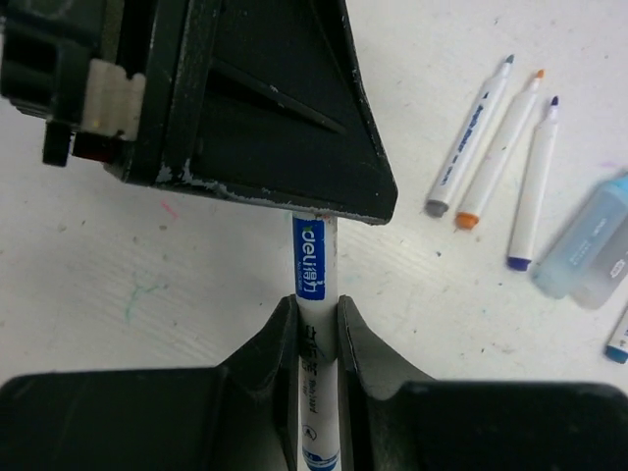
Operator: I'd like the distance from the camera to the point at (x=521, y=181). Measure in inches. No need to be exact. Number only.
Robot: 9
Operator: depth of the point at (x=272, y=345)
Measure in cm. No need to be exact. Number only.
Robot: 10
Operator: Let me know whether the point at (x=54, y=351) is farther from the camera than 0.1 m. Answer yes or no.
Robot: yes
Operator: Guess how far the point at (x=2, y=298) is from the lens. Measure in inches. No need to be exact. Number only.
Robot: 8
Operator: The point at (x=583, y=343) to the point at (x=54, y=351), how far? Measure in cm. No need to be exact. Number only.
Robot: 31
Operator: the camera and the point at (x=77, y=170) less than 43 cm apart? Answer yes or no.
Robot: yes
